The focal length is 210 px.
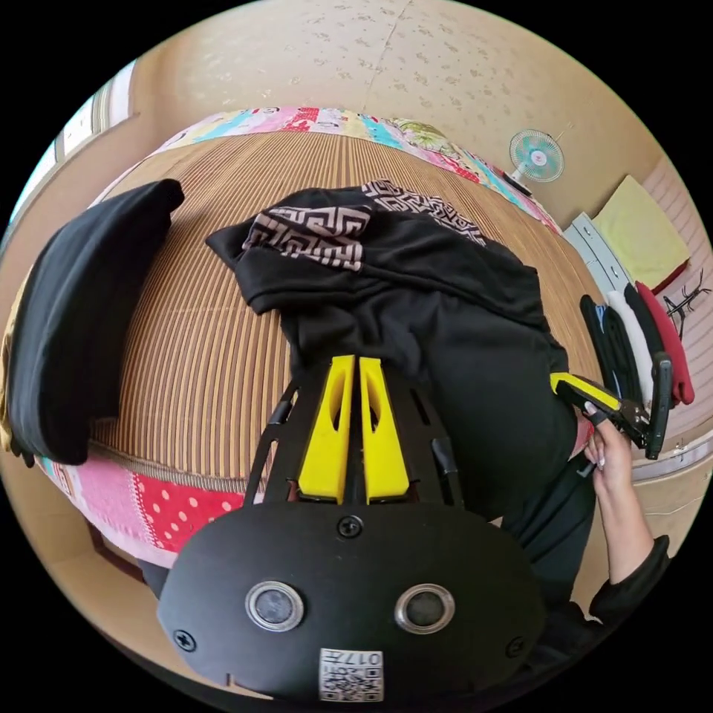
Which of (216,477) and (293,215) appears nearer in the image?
(216,477)

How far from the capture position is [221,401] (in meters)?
0.166

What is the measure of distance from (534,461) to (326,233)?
0.378 metres

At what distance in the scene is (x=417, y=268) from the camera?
0.243 m

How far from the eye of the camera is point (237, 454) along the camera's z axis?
153 mm

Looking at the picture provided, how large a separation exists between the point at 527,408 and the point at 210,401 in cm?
35.7

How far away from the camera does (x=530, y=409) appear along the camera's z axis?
0.215 meters

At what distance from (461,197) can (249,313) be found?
2.227ft

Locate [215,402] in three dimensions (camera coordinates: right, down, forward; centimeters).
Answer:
(-13.2, 3.6, 16.3)

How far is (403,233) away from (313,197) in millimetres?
155

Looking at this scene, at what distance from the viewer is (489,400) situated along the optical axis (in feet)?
0.696

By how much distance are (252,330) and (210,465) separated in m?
0.135

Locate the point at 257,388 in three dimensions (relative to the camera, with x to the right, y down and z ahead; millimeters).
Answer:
(-94, 23, 178)

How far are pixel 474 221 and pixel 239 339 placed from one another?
59.5 cm

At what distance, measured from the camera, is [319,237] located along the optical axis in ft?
0.706

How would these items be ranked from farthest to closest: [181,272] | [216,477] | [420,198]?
[420,198] > [181,272] > [216,477]

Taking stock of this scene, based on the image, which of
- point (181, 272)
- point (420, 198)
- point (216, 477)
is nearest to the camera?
point (216, 477)

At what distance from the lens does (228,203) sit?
0.248 m

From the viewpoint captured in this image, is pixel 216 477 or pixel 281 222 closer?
pixel 216 477

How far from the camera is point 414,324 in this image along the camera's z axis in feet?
0.743

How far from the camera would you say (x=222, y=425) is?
15.8 cm

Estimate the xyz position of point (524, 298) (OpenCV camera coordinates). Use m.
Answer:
(0.277, -0.109, 0.279)
